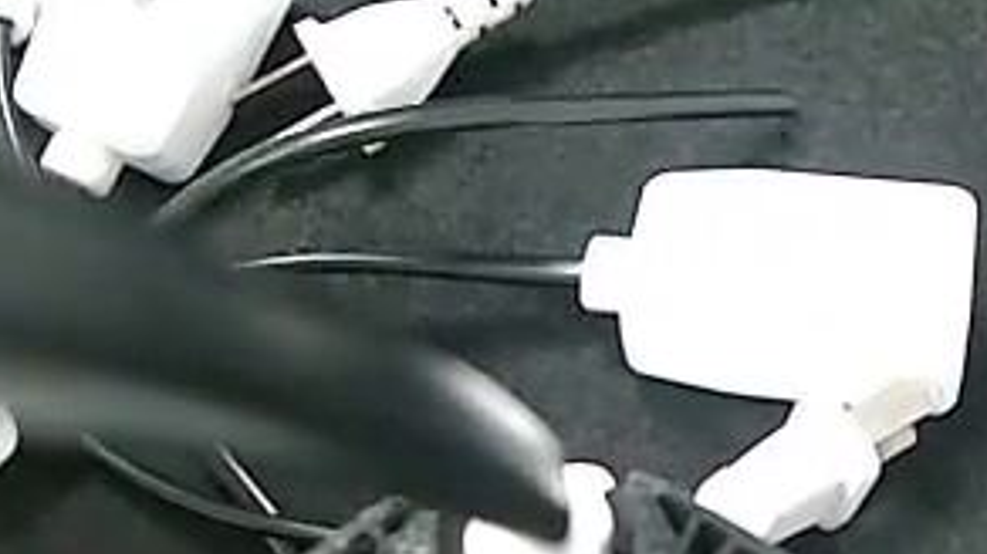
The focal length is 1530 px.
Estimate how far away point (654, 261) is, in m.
0.22
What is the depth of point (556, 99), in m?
0.25
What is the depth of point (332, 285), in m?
0.24
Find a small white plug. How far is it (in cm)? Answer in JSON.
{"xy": [383, 59], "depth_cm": 24.3}
